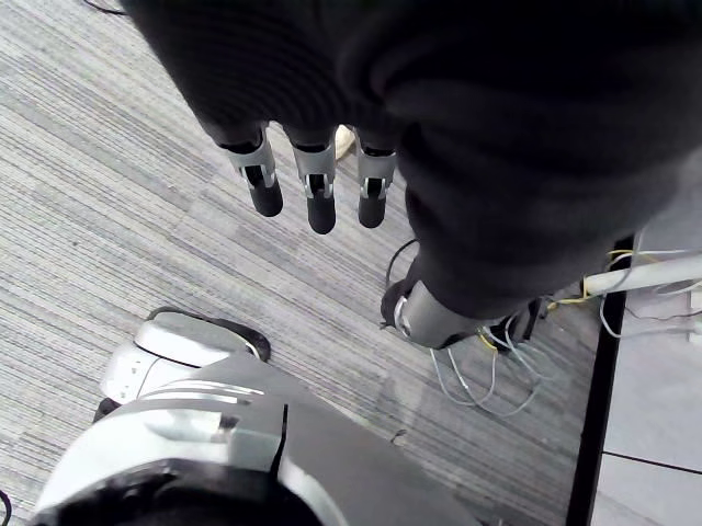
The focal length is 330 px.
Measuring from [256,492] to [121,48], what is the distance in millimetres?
781

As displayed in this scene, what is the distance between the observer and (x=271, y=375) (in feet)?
0.638

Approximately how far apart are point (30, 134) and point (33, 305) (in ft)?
0.879

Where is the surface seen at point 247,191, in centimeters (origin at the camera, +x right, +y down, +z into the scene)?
(-21.4, -15.3, 61.7)

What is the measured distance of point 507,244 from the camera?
6.7cm

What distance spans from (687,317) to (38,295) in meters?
1.193

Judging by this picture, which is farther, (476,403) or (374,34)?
(476,403)

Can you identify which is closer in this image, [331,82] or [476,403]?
[331,82]

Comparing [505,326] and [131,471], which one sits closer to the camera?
[131,471]

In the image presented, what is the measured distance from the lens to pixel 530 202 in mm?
55

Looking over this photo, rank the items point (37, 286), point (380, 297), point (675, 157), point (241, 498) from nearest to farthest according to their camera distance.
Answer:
1. point (675, 157)
2. point (241, 498)
3. point (37, 286)
4. point (380, 297)

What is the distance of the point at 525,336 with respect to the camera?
0.718m

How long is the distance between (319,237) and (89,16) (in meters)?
0.562

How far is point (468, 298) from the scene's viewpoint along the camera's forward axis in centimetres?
10.1

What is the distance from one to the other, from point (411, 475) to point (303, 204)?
581 mm

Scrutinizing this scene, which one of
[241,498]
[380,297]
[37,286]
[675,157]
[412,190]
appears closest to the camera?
[675,157]

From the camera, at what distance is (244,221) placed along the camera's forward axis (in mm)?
600

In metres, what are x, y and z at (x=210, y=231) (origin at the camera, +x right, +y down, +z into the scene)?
(-0.264, -0.071, 0.573)

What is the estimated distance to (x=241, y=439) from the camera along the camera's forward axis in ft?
0.382

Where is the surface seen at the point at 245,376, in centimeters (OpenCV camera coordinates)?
(-6.3, 5.6, 17.7)

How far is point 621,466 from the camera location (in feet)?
2.238

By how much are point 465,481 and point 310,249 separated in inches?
21.35

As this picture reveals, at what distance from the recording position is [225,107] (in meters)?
0.079
